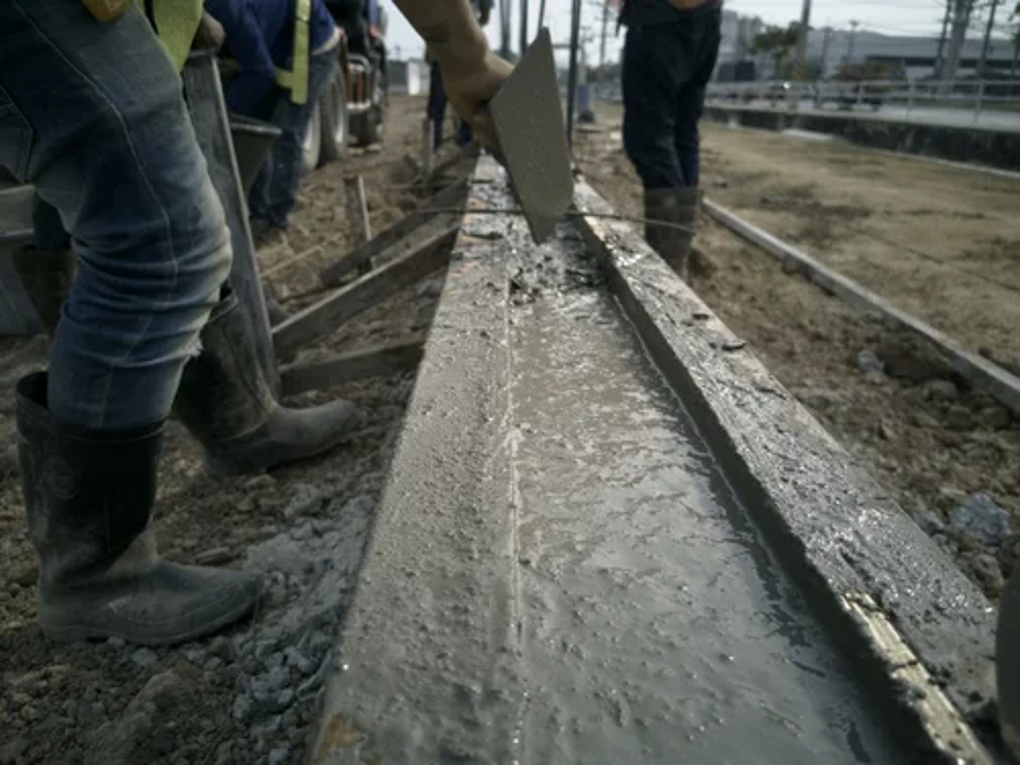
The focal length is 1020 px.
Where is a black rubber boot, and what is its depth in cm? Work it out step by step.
Location: (111, 537)
Edges: (19, 384), (184, 641)
Span in pixels = √((184 - 19)² + (641 - 384)²) = 305 px
Actual span ≈ 38.2 cm
Distance = focal length × actual span / span in pixels = 1020 × 38.2 / 305 = 127.8 cm
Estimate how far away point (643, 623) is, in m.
1.142
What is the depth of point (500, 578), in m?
1.158
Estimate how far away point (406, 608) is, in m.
1.112
